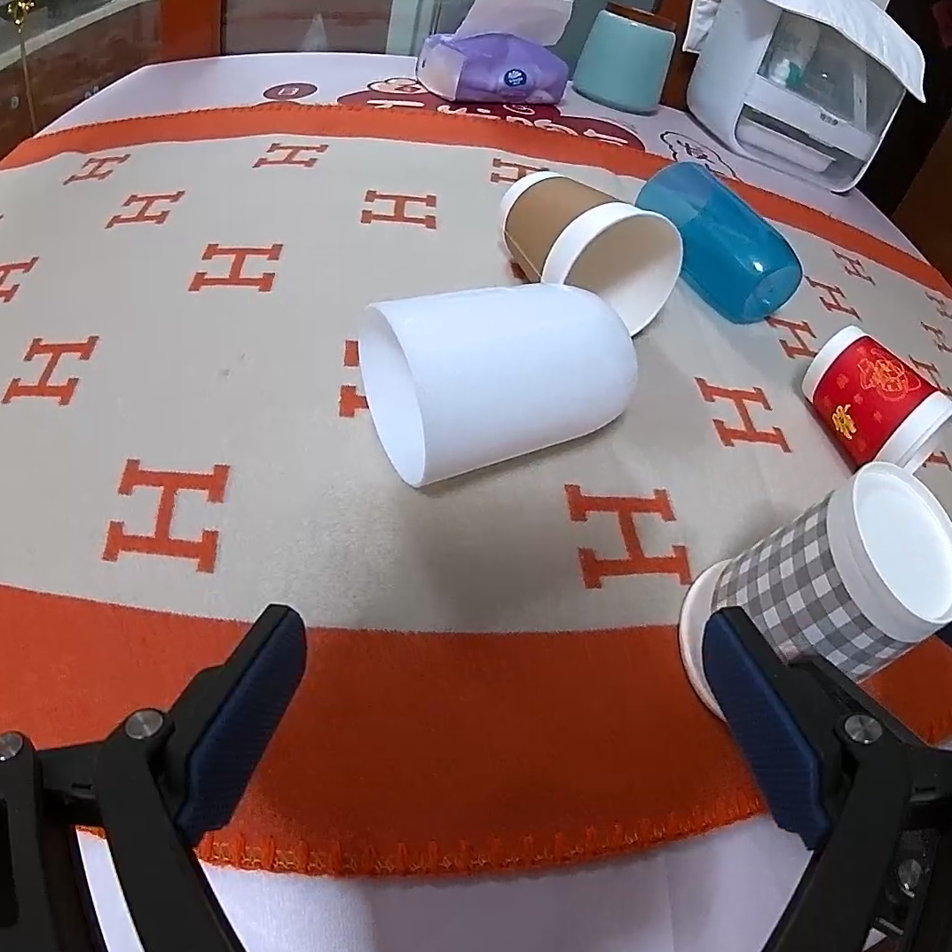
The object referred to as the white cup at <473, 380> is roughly 10.3cm long.
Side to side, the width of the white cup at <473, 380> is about 5.9cm.
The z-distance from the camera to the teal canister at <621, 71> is 51.2cm.
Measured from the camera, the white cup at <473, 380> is 16.6cm away.
